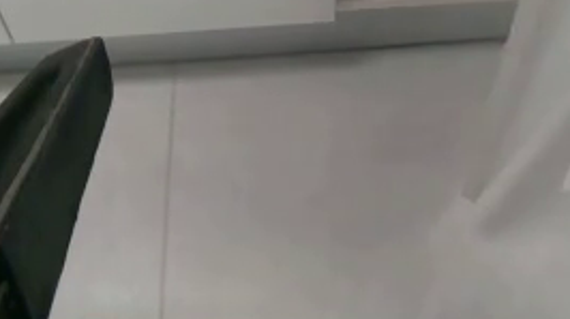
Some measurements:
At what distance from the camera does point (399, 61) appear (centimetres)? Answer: It's roughly 95 cm from the lens.
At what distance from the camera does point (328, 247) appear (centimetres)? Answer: It's roughly 80 cm from the lens.
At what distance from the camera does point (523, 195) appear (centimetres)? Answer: It's roughly 83 cm from the lens.
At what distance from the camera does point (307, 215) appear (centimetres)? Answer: It's roughly 82 cm from the lens.
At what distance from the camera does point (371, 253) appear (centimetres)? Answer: It's roughly 79 cm from the lens.
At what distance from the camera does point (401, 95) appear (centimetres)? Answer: It's roughly 92 cm from the lens.
